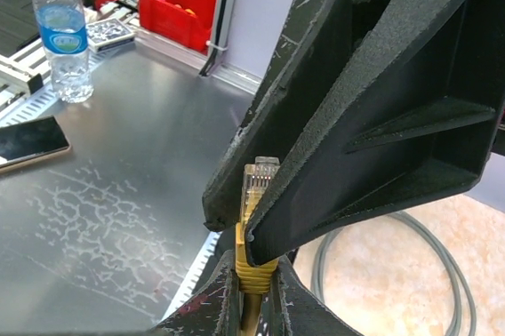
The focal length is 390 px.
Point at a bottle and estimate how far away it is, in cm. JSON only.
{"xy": [65, 59], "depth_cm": 58.2}
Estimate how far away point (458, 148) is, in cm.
12.0
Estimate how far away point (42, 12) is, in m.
0.53
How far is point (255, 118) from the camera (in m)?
0.12
